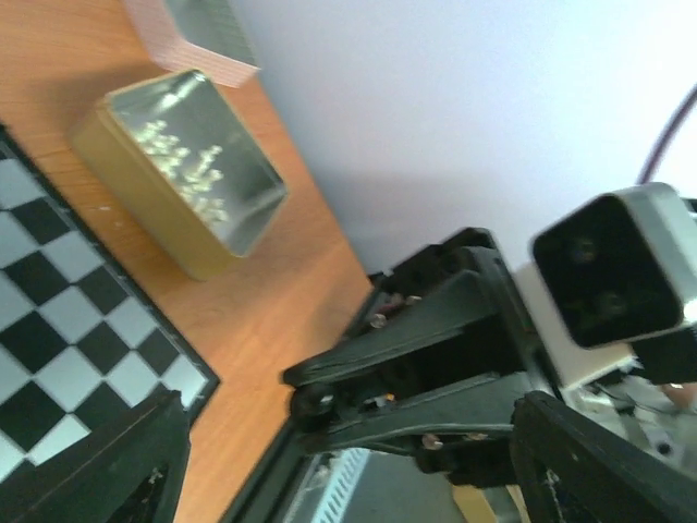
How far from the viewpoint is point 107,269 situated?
0.331 metres

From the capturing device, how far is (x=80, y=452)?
63mm

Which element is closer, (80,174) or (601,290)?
(601,290)

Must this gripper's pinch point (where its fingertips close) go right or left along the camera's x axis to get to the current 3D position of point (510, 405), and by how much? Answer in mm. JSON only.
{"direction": "right", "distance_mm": 54}

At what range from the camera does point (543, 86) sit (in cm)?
65.9

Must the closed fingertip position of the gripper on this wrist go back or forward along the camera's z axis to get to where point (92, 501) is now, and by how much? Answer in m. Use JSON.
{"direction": "back", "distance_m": 0.034}

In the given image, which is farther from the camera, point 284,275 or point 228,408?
point 284,275

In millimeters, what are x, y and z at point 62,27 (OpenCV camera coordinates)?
(-276, -229, 411)

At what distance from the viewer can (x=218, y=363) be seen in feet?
1.343

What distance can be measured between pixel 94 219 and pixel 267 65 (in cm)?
54.3

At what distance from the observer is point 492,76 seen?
67.8cm

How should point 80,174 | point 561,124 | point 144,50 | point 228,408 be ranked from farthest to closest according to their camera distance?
point 561,124 → point 144,50 → point 228,408 → point 80,174

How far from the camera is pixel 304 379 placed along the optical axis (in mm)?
122

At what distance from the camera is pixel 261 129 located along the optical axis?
2.210 feet

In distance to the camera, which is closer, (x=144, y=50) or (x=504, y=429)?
(x=504, y=429)

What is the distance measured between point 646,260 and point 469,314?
5.6 cm

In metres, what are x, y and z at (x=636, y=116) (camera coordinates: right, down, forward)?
(0.437, -0.220, 0.632)

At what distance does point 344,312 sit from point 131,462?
59.7 cm

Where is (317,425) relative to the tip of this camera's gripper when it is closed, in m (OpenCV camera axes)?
(-0.010, 0.013, 0.031)

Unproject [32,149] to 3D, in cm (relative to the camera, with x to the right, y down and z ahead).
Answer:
(-24.8, -9.0, 33.4)

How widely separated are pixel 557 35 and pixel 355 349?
0.694m

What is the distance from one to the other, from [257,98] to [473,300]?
644 mm

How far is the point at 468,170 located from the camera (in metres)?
0.738

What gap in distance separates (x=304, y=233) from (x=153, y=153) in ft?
0.913

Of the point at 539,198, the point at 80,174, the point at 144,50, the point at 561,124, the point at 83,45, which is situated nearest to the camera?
the point at 80,174

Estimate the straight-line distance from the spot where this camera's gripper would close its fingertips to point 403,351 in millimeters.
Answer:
48

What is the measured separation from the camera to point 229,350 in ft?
1.407
